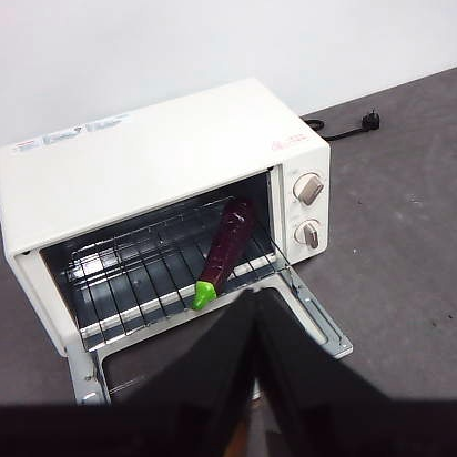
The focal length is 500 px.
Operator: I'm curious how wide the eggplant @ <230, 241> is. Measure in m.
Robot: 0.03 meters
